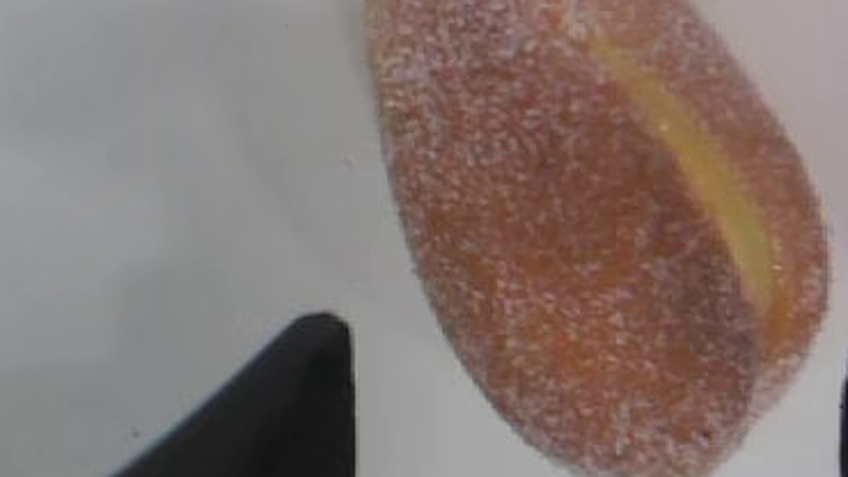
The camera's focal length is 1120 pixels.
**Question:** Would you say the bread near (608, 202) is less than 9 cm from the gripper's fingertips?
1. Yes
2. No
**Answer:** 1.

